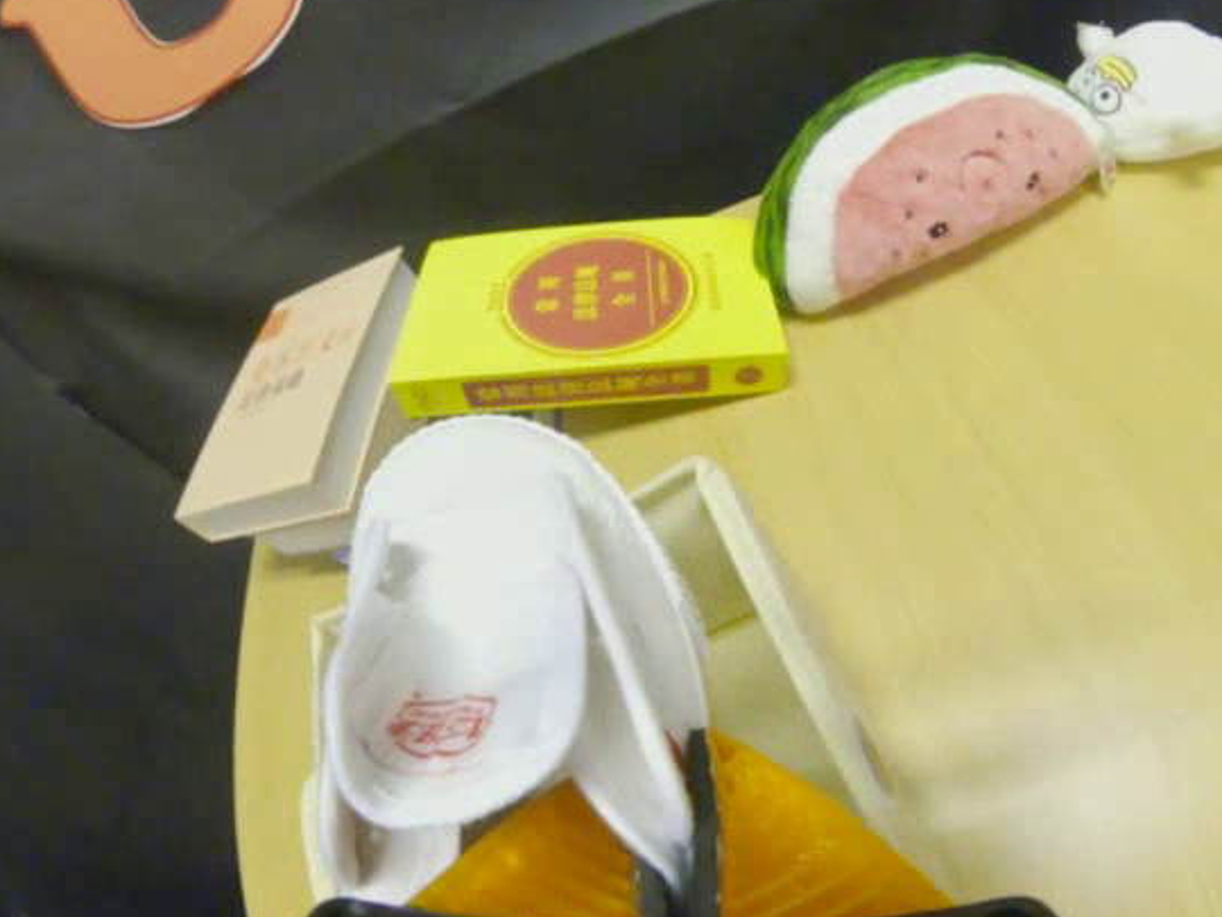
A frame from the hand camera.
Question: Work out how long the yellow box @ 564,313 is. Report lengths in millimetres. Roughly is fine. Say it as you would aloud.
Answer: Two hundred fifty-five millimetres.

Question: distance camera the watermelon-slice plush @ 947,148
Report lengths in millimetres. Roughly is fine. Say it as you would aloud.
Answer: Four hundred thirty-nine millimetres.

